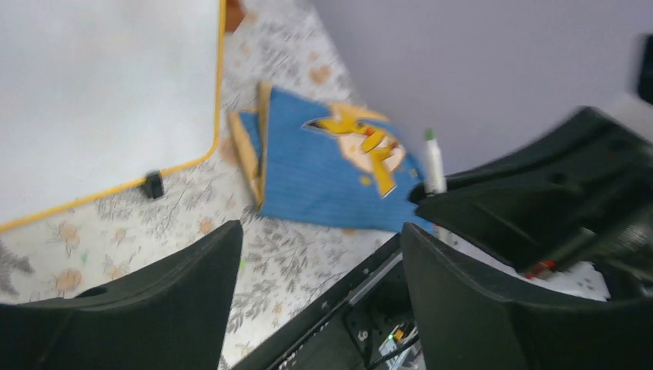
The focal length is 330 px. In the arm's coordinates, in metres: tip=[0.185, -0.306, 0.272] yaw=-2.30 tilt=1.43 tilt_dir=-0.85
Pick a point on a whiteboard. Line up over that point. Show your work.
Whiteboard: at (109, 95)
Spot straight below the gripper: (155, 309)
Error right in the picture ≈ -0.099 m
Error up in the picture ≈ 0.141 m
Picture right, in the arm's axes = (cos(yaw), sin(yaw)) = (cos(-2.30), sin(-2.30)) = (-0.666, -0.746)
Picture up, in the arm's axes = (-sin(yaw), cos(yaw)) = (0.746, -0.666)
Move = error right × picture right + error up × picture up = -0.099 × (-0.666, -0.746) + 0.141 × (0.746, -0.666) = (0.171, -0.020) m
New position = tip + move = (0.185, -0.306) + (0.171, -0.020) = (0.356, -0.326) m
Distance to move = √(0.171² + (-0.020)²) = 0.172 m
Lined up before moving (within 0.02 m)? 0.172 ≥ 0.02, so no
